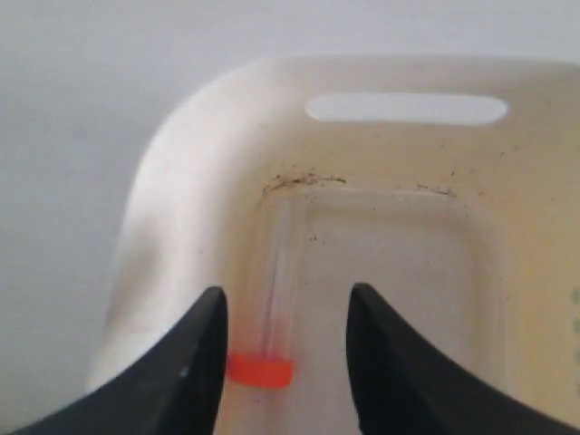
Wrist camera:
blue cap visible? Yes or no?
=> no
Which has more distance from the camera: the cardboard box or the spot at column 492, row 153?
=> not in view
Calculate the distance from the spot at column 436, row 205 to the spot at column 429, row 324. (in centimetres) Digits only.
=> 6.9
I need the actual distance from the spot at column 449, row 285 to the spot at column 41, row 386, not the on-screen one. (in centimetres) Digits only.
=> 25.3
